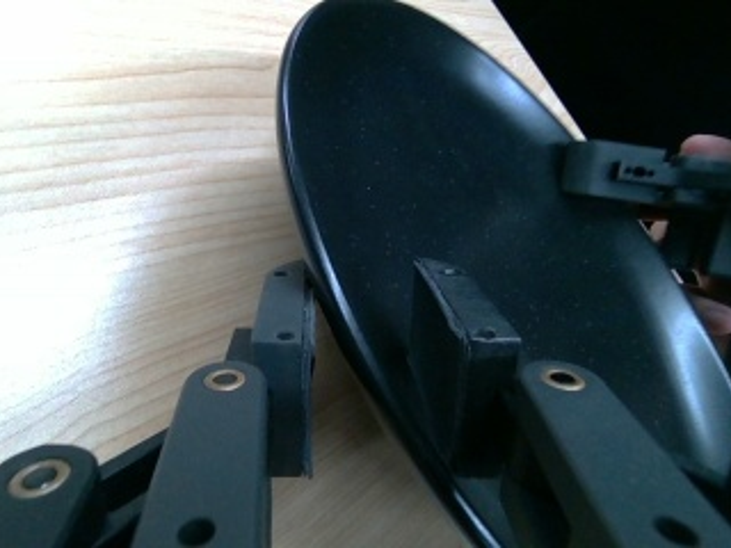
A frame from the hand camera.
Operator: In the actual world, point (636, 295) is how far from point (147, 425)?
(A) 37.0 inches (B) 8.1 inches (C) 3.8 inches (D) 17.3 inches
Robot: (B)
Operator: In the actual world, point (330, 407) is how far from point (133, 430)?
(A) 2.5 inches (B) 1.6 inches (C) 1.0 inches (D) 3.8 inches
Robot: (A)
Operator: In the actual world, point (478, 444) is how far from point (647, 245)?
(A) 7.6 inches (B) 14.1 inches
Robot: (A)
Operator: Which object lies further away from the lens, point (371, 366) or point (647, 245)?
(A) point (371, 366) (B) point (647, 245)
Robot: (B)
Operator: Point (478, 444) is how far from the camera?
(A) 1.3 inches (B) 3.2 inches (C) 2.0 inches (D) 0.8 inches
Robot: (B)
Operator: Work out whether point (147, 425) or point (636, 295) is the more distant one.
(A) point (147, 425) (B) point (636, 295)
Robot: (B)
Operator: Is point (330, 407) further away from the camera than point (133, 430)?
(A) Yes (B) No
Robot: (A)
